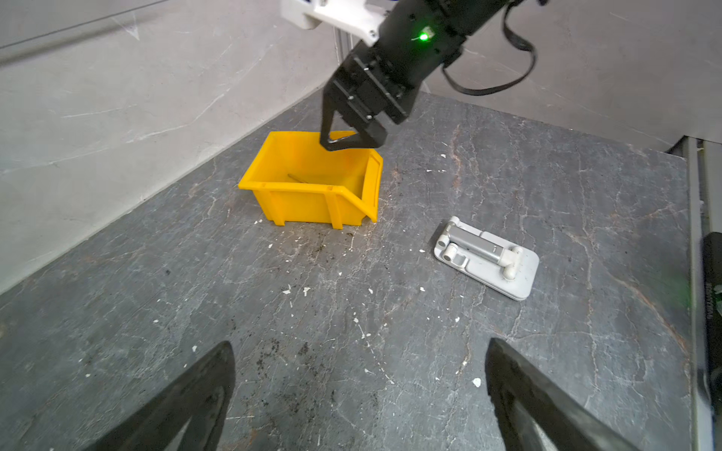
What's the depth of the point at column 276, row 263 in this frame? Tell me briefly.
Somewhere near 34.3 cm.
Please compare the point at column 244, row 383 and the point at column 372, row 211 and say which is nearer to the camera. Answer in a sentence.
I'd say the point at column 244, row 383.
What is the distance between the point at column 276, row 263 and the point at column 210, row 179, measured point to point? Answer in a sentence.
That's roughly 24.0 cm.
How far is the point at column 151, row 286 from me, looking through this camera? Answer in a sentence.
I'd estimate 33.8 cm.
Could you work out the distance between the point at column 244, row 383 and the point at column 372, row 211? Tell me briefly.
Looks like 22.7 cm.
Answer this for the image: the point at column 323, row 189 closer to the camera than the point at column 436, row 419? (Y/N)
N
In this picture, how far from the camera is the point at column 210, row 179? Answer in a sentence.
The point at column 210, row 179 sits about 46.7 cm away.
